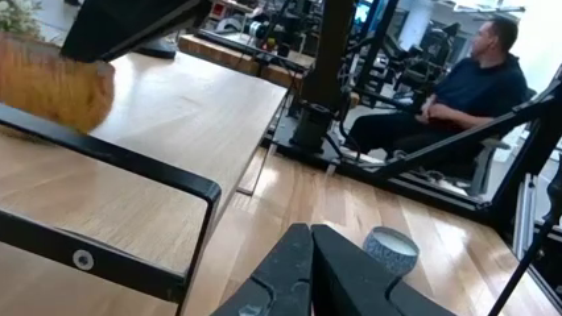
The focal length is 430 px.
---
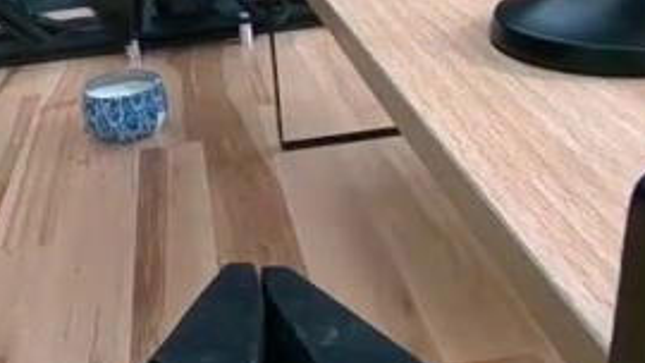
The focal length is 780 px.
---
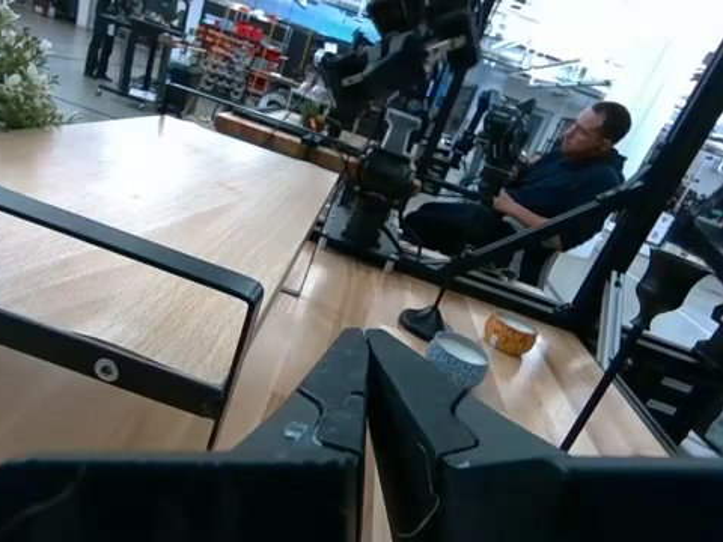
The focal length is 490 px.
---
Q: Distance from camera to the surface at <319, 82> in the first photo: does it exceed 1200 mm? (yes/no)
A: No
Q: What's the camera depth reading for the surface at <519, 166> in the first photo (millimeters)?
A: About 769 mm
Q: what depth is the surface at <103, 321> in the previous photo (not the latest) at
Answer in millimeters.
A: About 364 mm
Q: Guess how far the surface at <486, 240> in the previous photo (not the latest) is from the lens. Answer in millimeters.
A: About 167 mm
